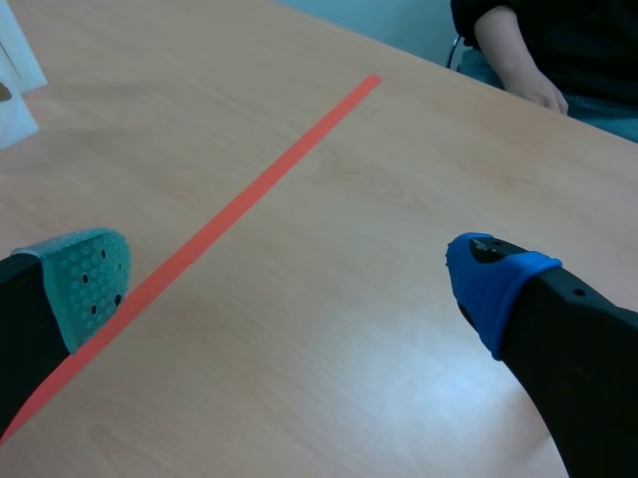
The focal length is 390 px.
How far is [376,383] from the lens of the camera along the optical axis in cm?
30.1

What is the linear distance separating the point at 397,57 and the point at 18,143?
1.659ft

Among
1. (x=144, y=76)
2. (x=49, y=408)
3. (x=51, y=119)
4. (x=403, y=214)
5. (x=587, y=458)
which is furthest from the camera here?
(x=144, y=76)

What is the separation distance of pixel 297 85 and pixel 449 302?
13.74 inches

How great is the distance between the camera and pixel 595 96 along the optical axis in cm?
72.7

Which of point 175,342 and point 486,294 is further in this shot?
point 175,342

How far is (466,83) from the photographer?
56.5 centimetres

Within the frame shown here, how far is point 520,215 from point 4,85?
0.545 meters

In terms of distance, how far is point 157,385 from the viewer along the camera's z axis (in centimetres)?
28.5

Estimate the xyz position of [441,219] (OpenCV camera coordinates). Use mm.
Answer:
(121, -19, 407)

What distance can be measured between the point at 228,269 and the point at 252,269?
21 millimetres

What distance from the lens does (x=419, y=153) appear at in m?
0.464

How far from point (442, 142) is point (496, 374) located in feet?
0.926

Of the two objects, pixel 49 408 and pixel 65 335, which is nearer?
pixel 65 335

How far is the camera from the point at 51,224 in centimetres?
35.8

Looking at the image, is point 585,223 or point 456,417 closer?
point 456,417

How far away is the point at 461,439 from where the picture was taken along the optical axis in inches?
11.18

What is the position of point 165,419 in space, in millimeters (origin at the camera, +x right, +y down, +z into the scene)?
(-112, 129, 273)

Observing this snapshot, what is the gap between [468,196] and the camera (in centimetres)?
43.0

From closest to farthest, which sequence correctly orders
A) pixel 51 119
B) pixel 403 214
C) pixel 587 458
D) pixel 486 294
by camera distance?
pixel 587 458, pixel 486 294, pixel 403 214, pixel 51 119

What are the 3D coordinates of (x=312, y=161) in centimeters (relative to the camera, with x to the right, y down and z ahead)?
(-1.4, -8.5, 44.0)

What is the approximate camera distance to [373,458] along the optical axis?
0.271 m

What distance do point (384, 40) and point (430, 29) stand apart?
4.79 inches
